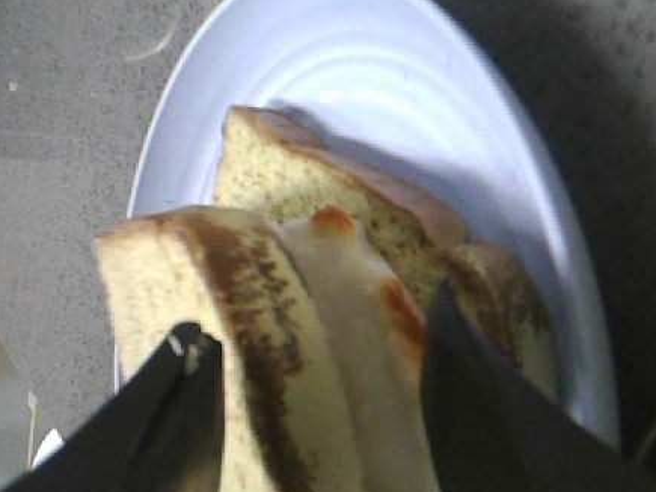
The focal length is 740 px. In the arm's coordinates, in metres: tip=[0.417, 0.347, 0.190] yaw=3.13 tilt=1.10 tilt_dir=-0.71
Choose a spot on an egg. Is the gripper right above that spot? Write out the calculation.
Egg: pixel (355, 308)
Where the gripper would land: (533, 368)
Error right in the picture ≈ -0.025 m
Error up in the picture ≈ 0.013 m
Picture right, in the arm's axes = (cos(yaw), sin(yaw)) = (cos(3.13), sin(3.13)) = (-1.000, 0.012)
Picture up, in the arm's axes = (-sin(yaw), cos(yaw)) = (-0.012, -1.000)
Move = error right * picture right + error up * picture up = -0.025 * (-1.000, 0.012) + 0.013 * (-0.012, -1.000) = (0.025, -0.013) m
Goal = tip + move = (0.417, 0.347) + (0.025, -0.013) = (0.442, 0.334) m
Distance to move = sqrt(0.025^2 + (-0.013)^2) = 0.028 m
Lined up (within 0.02 m)? 0.028 >= 0.02, so no
